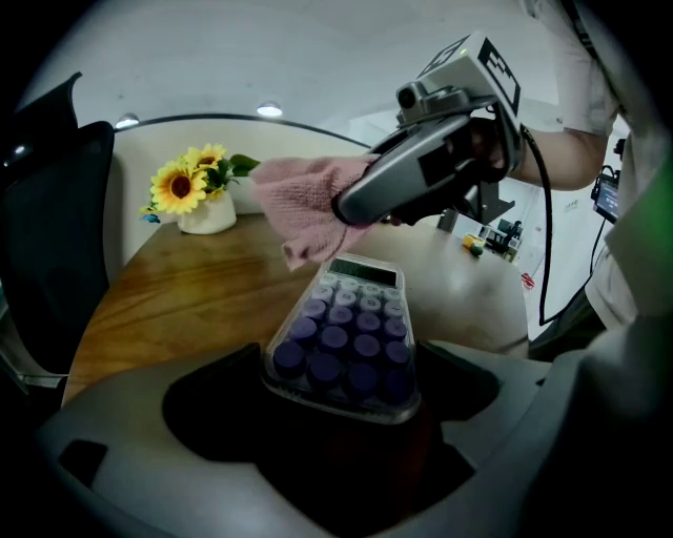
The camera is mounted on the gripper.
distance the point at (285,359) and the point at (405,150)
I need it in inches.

6.0

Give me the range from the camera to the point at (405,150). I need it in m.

0.094

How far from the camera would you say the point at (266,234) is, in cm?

29.3

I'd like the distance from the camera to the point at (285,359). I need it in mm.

73

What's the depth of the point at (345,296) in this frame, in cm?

12.7

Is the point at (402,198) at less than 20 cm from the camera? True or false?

true

